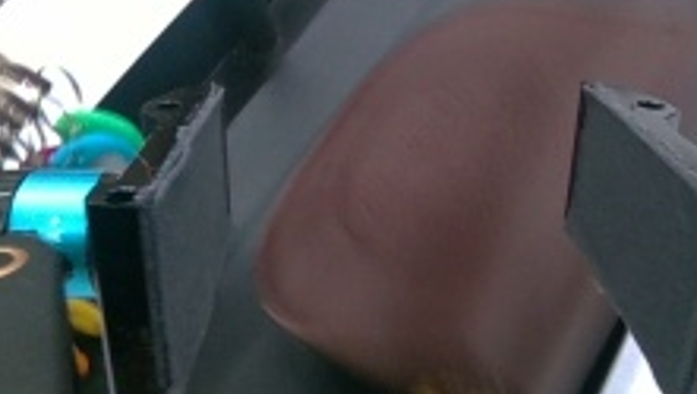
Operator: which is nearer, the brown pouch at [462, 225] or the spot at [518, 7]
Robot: the brown pouch at [462, 225]
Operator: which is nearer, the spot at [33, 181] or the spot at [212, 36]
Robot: the spot at [33, 181]
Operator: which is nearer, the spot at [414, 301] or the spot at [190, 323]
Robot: the spot at [190, 323]
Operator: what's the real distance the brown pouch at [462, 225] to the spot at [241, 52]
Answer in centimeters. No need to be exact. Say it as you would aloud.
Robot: ten centimetres
